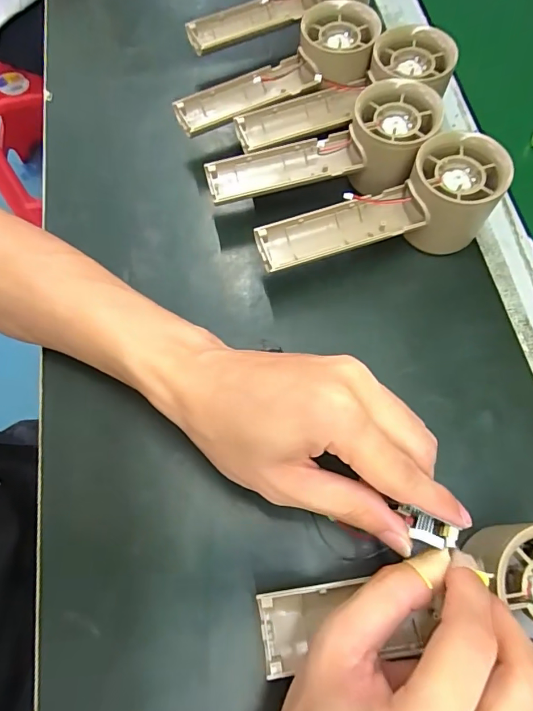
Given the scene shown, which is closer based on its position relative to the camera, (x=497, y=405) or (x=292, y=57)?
(x=497, y=405)

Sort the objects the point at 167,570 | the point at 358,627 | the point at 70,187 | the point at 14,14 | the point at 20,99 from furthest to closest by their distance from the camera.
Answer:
the point at 20,99, the point at 14,14, the point at 70,187, the point at 167,570, the point at 358,627

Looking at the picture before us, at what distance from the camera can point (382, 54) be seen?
1.042 feet

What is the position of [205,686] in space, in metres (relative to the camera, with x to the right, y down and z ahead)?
(-0.030, 0.165, 0.225)

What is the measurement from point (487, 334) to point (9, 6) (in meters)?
0.84

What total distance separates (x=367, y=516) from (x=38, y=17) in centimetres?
85.2

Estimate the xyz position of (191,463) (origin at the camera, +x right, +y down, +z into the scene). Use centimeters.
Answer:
(-4.4, 6.4, 26.7)

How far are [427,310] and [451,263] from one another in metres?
0.04

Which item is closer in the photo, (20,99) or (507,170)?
(507,170)

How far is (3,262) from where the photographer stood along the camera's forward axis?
0.25 meters

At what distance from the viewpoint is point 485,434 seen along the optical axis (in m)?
0.27

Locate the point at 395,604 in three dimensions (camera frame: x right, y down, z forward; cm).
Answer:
(5.1, 9.9, 17.9)

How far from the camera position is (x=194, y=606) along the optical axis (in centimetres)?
24.3

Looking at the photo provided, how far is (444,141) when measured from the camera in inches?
11.18

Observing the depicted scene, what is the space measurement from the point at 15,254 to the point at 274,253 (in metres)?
0.15

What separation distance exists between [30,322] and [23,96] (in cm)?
86.5

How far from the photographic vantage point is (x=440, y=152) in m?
0.28

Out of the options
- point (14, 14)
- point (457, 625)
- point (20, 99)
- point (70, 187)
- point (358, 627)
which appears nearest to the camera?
point (457, 625)

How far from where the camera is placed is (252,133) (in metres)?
0.33

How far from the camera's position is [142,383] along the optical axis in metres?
0.22

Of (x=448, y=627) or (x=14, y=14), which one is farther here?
(x=14, y=14)

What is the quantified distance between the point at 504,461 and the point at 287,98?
289 millimetres

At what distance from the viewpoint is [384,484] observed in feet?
0.60
